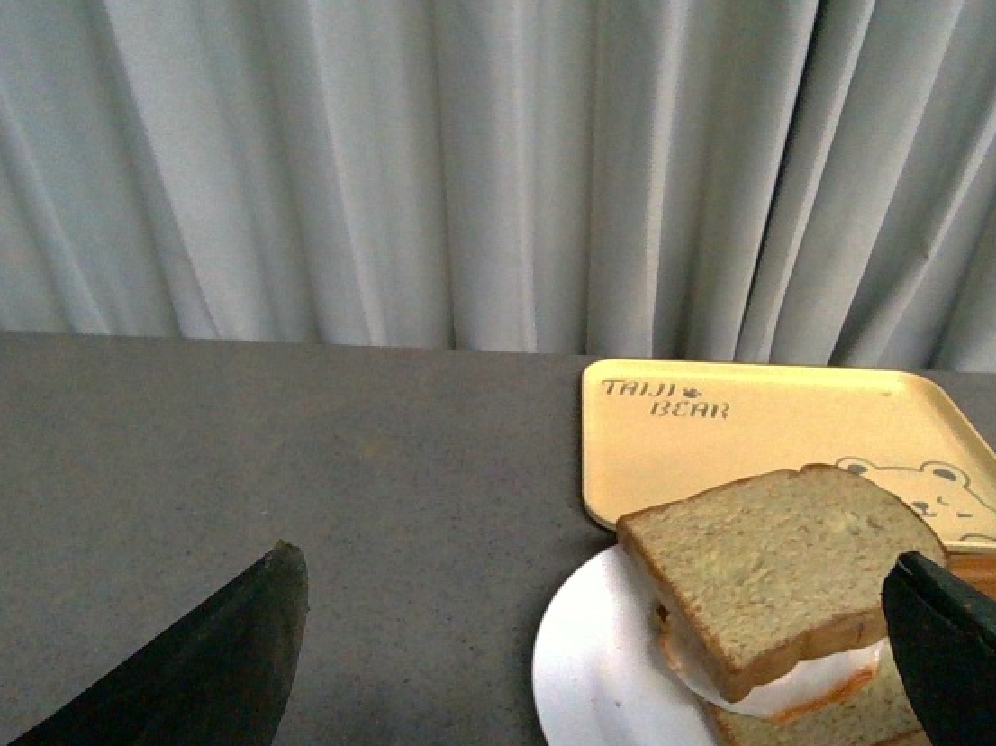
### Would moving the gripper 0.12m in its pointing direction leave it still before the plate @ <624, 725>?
Yes.

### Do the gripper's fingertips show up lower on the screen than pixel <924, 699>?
No.

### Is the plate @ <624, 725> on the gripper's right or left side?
Right.

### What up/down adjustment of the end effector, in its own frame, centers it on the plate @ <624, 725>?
Down 0.234m.

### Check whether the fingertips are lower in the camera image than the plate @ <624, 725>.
No.

